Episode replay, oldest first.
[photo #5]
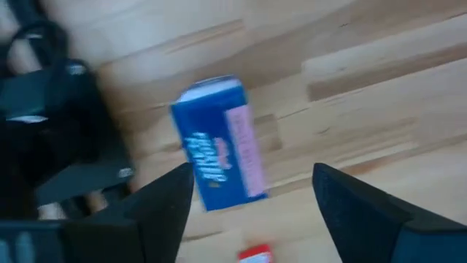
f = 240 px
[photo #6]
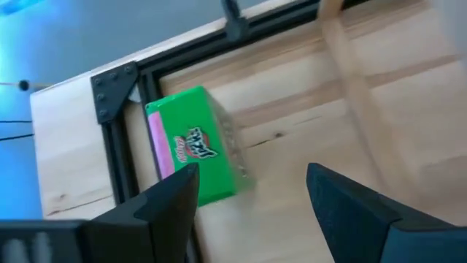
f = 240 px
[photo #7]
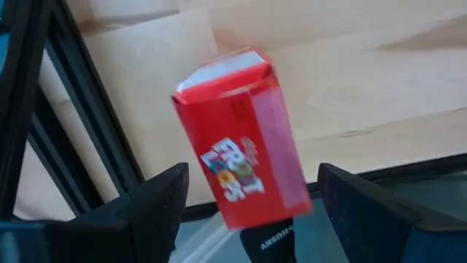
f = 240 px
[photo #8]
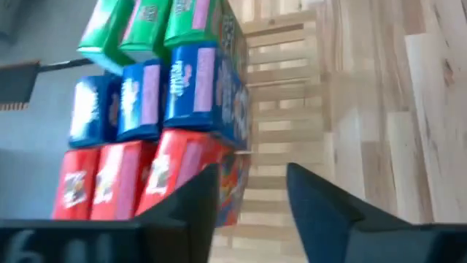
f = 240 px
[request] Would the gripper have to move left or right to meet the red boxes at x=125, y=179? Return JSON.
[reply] {"value": "left"}
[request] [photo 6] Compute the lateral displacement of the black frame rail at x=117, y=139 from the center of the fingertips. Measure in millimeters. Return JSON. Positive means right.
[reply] {"right_mm": -147}
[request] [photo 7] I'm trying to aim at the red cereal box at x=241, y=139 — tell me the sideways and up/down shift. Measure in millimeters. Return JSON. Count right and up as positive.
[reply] {"right_mm": -8, "up_mm": 19}
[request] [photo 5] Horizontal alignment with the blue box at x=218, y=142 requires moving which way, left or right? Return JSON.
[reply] {"value": "left"}
